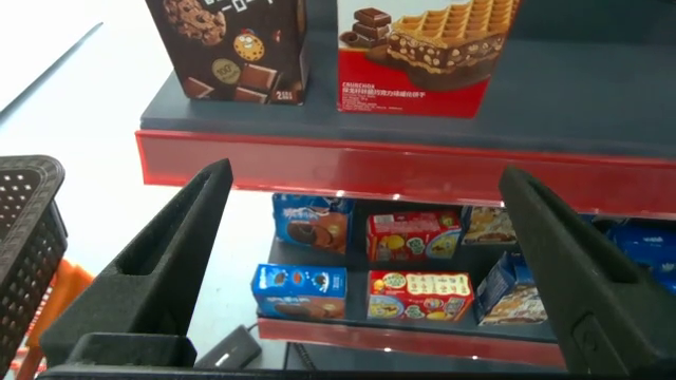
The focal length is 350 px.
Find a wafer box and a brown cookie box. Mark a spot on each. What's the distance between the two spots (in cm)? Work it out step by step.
Wafer box: pixel (416, 53), depth ≈ 21.1 cm
Brown cookie box: pixel (228, 48), depth ≈ 22.8 cm
Difference in the image plane ≈ 12.1 cm
Depth difference = 22.8 - 21.1 = 1.7 cm
Distance = √(difference in the image plane² + depth difference²) = √(12.1² + 1.7²) = 12.2 cm
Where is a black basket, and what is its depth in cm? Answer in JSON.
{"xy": [25, 243], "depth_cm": 25.8}
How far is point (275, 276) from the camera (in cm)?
52.4
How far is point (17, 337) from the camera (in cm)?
27.6
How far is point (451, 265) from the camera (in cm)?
62.3
